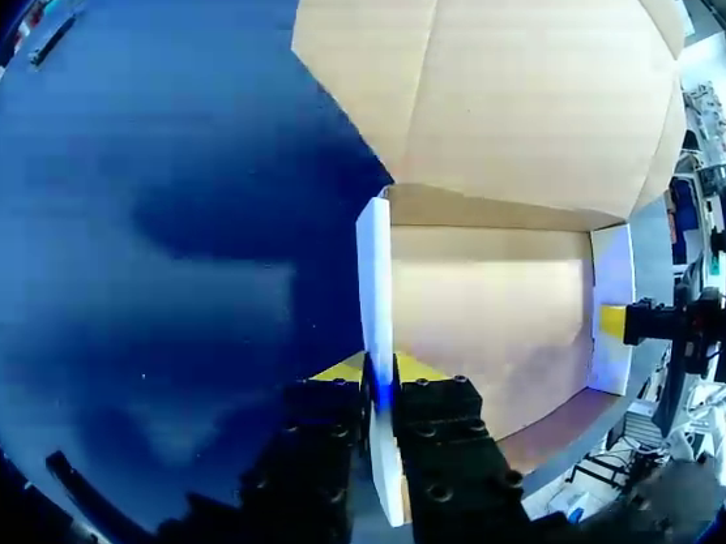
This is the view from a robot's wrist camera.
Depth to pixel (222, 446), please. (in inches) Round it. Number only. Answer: 4
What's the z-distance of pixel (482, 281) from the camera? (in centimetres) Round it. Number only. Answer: 13
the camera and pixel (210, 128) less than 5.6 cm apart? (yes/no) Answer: no
